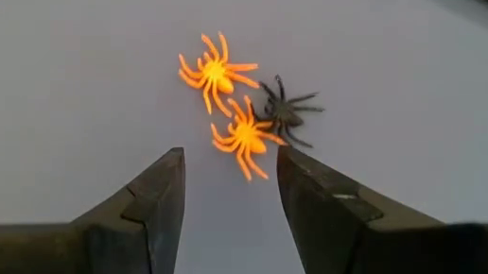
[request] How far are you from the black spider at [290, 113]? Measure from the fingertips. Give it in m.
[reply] 0.048
